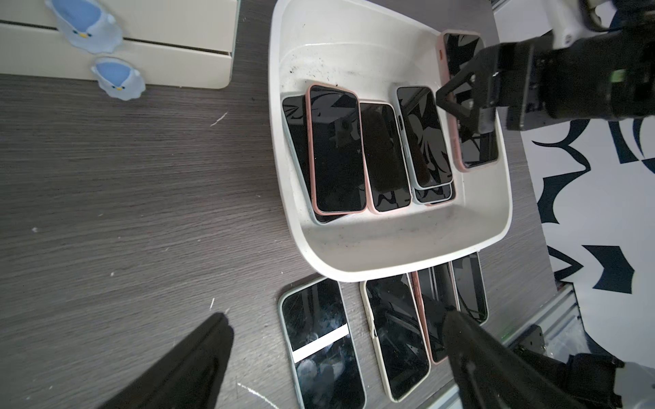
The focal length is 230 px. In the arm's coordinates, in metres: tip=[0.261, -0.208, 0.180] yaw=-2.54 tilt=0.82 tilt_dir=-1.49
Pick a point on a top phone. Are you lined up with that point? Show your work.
Top phone: pixel (337, 179)
Where the gripper would land if lowered vertically: (257, 281)
Gap right in the picture ≈ 0.082 m
Gap up in the picture ≈ 0.107 m
Picture right, in the arm's axes = (cos(yaw), sin(yaw)) = (cos(-2.54), sin(-2.54)) = (-0.824, -0.566)
Picture up, in the arm's axes = (-sin(yaw), cos(yaw)) = (0.566, -0.824)
Move = gap right · picture right + gap up · picture up = 0.082 · (-0.824, -0.566) + 0.107 · (0.566, -0.824) = (-0.007, -0.135) m
Target = tip + move = (0.261, -0.208) + (-0.007, -0.135) = (0.254, -0.343) m
Length of the move = √((-0.007)² + (-0.135)²) = 0.135 m
Lined up (within 0.02 m)? 0.135 ≥ 0.02, so no
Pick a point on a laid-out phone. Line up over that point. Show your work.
Laid-out phone: pixel (328, 382)
Where the gripper would land if lowered vertically: (257, 281)
Gap right in the picture ≈ 0.082 m
Gap up in the picture ≈ -0.103 m
Picture right, in the arm's axes = (cos(yaw), sin(yaw)) = (cos(-2.54), sin(-2.54)) = (-0.824, -0.566)
Picture up, in the arm's axes = (-sin(yaw), cos(yaw)) = (0.566, -0.824)
Move = gap right · picture right + gap up · picture up = 0.082 · (-0.824, -0.566) + (-0.103) · (0.566, -0.824) = (-0.126, 0.038) m
Target = tip + move = (0.261, -0.208) + (-0.126, 0.038) = (0.135, -0.170) m
Length of the move = √((-0.126)² + 0.038²) = 0.132 m
Lined up already (within 0.02 m)? 0.132 ≥ 0.02, so no
